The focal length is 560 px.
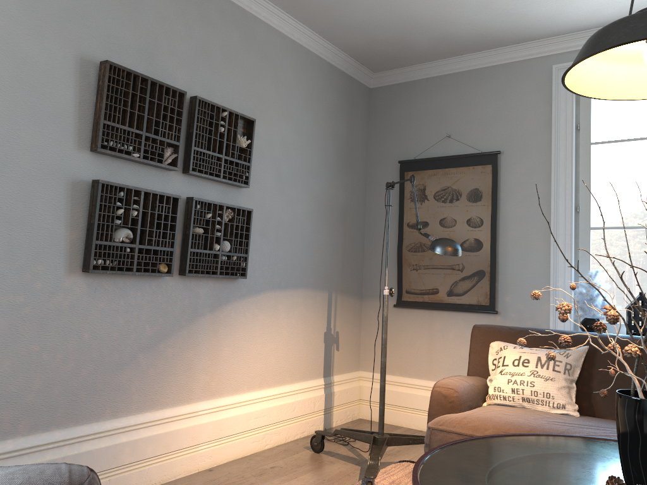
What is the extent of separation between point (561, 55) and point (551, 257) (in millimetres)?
1366

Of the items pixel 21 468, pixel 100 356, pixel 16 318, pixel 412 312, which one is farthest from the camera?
pixel 412 312

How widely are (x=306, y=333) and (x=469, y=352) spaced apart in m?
1.11

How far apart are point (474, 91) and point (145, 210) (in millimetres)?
2602

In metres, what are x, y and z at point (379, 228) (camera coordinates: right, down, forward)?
(0.44, -0.08, 4.45)

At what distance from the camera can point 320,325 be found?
157 inches

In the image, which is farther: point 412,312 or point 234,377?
point 412,312

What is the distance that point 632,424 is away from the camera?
4.89 feet

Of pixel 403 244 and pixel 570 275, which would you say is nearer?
pixel 570 275

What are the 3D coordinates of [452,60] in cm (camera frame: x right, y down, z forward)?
(96, -133, 416)

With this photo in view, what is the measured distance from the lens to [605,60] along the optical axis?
1771 millimetres

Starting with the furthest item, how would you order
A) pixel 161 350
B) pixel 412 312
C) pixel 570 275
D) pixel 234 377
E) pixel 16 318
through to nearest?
pixel 412 312 → pixel 570 275 → pixel 234 377 → pixel 161 350 → pixel 16 318

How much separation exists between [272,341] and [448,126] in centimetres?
205

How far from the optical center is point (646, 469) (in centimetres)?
147

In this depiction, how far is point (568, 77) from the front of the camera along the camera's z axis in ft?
5.60

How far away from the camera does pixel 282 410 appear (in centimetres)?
356

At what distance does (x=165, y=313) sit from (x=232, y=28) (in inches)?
66.5

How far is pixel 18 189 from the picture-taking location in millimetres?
2259

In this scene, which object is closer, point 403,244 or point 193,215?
point 193,215

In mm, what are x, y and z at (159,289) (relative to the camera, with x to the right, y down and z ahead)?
(-828, 256, 2831)

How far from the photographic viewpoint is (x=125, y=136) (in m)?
2.60

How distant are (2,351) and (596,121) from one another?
359 centimetres

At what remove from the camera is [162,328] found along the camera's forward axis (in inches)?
112
